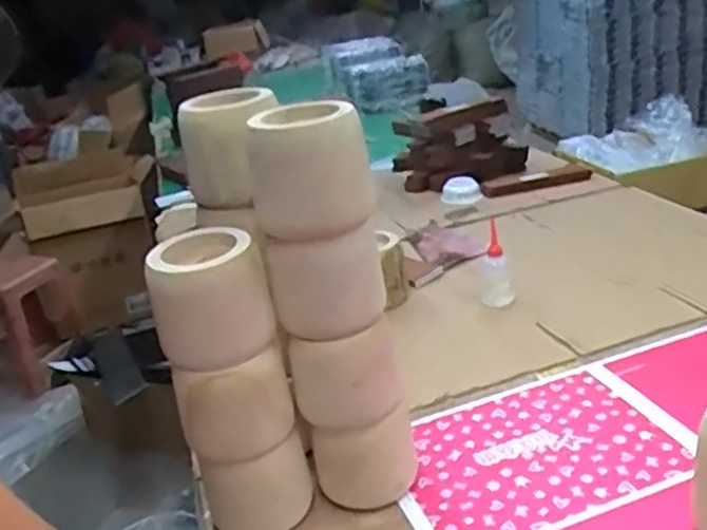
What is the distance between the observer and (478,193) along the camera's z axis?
2050 millimetres

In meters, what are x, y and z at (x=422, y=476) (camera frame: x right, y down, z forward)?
(0.096, 0.295, 1.002)

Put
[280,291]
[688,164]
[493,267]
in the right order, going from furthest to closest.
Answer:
1. [688,164]
2. [493,267]
3. [280,291]

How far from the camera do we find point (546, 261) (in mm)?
1595

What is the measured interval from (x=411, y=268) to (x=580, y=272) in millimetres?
366

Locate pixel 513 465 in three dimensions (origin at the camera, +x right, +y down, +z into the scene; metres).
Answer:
(0.224, 0.280, 1.007)

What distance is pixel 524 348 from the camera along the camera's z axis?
1.44 metres

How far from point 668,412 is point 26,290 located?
2.35 meters

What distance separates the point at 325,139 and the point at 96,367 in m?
1.69

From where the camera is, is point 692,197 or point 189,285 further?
point 692,197

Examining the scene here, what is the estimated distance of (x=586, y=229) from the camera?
5.436 feet

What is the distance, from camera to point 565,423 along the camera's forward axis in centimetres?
107.0

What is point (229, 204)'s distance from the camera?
3.298 feet

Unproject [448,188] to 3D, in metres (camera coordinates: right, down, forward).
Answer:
(0.277, -0.222, 2.082)

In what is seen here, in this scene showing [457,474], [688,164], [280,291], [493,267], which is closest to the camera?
[280,291]

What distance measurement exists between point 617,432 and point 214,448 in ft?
1.88

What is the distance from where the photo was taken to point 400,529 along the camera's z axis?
92.0 centimetres

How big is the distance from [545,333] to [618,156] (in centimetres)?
115.7

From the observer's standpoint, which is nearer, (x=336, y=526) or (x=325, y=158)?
(x=325, y=158)

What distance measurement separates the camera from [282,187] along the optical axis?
812 mm

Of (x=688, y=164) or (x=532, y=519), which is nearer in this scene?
(x=532, y=519)

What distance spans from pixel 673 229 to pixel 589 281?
0.701 ft

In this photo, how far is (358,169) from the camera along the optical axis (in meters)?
0.82
